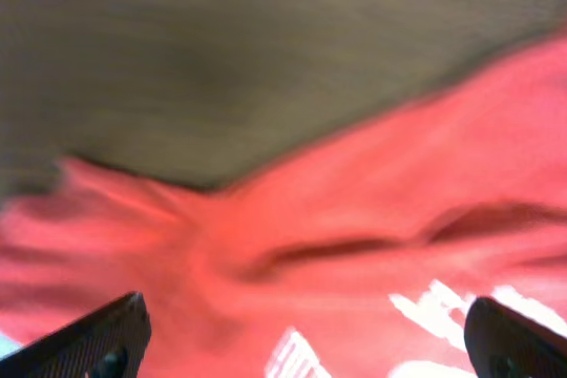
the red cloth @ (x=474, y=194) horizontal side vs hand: right
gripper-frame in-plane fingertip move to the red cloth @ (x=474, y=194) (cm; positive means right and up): (11, -3)
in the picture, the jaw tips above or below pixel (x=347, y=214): below
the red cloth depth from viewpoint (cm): 23
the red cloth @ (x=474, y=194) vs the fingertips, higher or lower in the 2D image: higher
